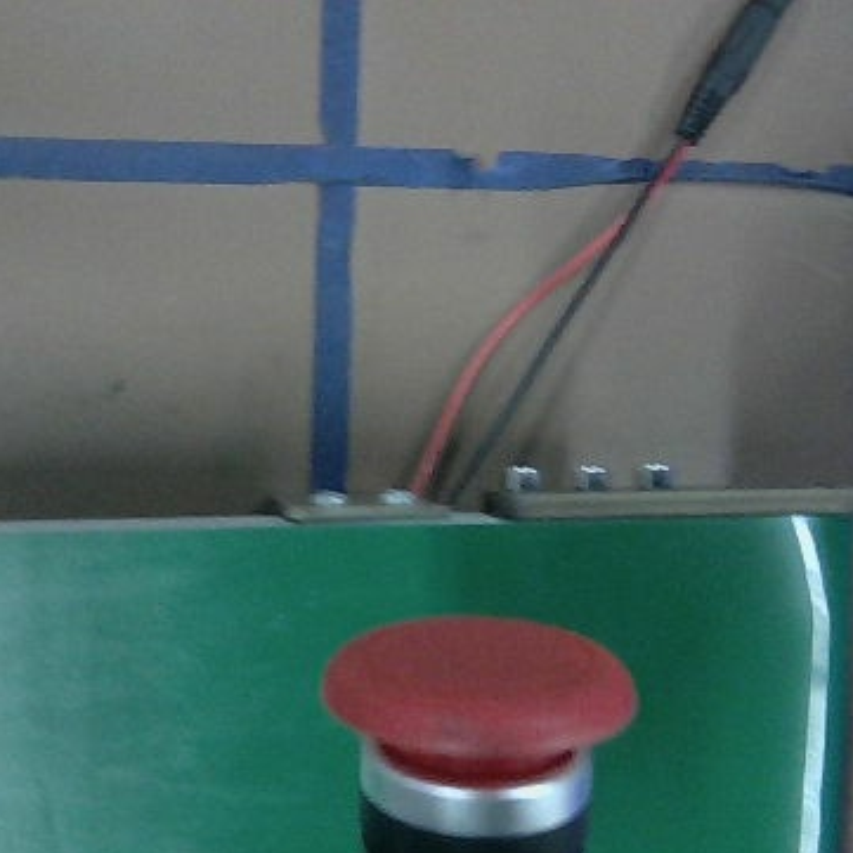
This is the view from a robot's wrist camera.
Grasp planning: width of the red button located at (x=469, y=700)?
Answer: Around 1.6 in across.
